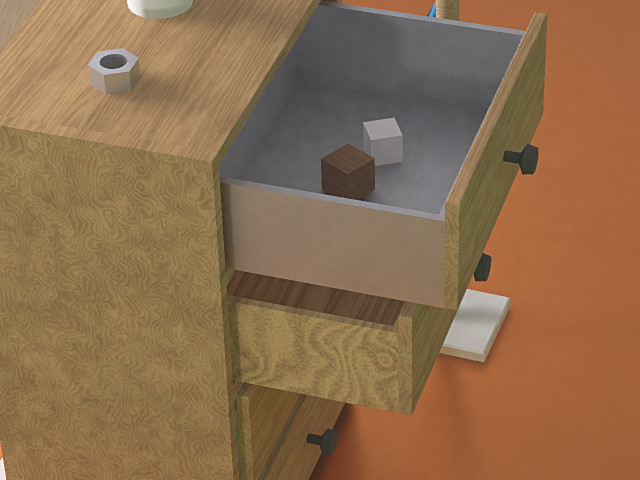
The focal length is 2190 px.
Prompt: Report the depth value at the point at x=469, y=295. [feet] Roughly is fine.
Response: 8 ft.

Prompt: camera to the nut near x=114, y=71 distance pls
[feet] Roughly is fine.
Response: 6 ft.

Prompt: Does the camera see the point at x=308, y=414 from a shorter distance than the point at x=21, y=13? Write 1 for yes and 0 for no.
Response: 1

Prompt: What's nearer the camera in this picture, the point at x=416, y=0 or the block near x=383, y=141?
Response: The block near x=383, y=141.

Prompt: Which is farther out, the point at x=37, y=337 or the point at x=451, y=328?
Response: The point at x=451, y=328.

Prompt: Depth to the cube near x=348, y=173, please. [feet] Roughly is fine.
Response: 6 ft.

